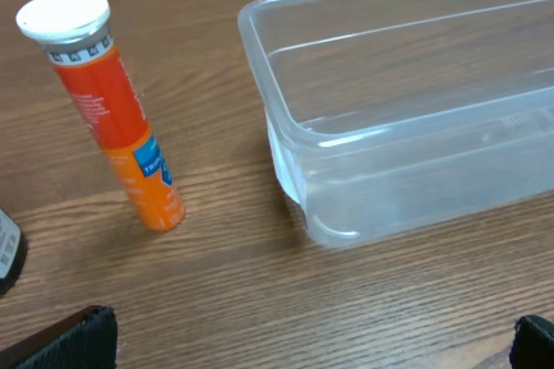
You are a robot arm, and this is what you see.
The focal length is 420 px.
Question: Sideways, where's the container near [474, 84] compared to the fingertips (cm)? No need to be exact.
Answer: Right by 13 centimetres

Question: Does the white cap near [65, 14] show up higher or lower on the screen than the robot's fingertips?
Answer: Higher

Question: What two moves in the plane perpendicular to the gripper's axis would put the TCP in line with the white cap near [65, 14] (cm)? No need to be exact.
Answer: Left by 10 centimetres, up by 6 centimetres

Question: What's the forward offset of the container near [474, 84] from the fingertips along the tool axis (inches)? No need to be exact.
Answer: Roughly 11 inches

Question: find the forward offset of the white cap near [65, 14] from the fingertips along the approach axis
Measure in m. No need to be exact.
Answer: Roughly 0.10 metres

